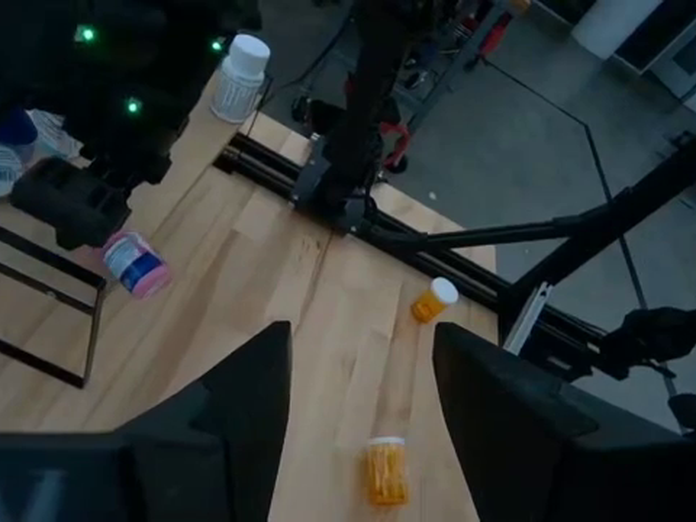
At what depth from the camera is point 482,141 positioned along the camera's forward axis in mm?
3611

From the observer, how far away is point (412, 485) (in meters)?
0.57

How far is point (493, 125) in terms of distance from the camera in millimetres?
3921

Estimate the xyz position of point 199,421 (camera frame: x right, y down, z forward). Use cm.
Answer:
(-2.0, 2.1, 6.1)

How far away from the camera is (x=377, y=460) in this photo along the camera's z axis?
0.53 m

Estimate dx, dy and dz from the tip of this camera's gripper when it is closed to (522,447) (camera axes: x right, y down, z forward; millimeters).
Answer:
(21, 7, -40)

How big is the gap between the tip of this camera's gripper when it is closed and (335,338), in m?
0.55

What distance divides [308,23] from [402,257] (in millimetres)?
3161

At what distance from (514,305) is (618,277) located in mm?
2931

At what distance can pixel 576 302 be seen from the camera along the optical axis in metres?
2.86

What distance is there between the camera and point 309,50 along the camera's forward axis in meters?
3.17

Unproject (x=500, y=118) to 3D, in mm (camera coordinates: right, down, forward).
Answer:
(1306, -1223, 4082)

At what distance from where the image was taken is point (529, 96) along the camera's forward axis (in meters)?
4.86

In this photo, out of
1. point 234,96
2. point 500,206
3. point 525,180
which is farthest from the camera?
point 525,180

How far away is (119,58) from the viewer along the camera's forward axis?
0.23m

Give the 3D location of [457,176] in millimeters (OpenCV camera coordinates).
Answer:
(711, -554, 3105)

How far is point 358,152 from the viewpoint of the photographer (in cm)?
66.6

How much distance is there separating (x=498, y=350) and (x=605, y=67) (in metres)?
7.36

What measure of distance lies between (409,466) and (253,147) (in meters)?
0.55

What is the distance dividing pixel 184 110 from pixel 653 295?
3802 millimetres

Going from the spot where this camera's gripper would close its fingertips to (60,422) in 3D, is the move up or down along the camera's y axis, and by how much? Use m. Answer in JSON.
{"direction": "down", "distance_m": 0.133}

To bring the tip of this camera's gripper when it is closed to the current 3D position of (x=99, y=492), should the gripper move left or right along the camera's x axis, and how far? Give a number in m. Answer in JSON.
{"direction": "left", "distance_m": 0.024}

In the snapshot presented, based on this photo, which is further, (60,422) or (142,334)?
(142,334)

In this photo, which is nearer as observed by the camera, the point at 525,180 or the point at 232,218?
the point at 232,218

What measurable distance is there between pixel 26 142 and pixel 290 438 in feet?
1.28

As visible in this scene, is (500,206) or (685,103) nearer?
(500,206)

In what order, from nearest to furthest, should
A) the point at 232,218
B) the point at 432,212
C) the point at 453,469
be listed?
the point at 453,469, the point at 232,218, the point at 432,212
